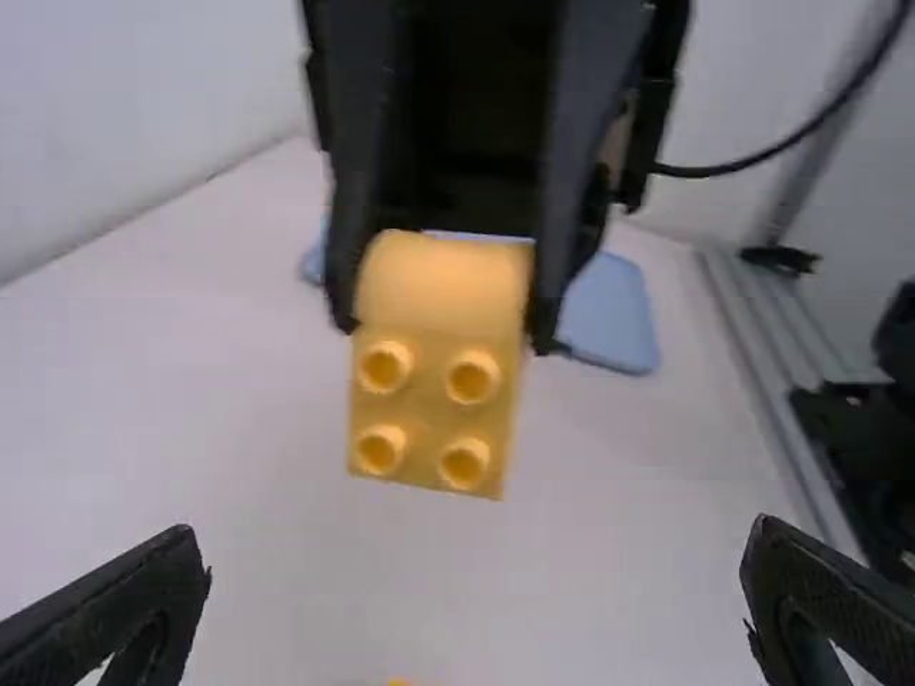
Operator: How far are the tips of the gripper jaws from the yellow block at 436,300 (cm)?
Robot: about 4.3 cm
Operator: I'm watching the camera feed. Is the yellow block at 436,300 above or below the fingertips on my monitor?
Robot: above
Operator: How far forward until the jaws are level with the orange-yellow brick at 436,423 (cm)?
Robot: about 1.4 cm
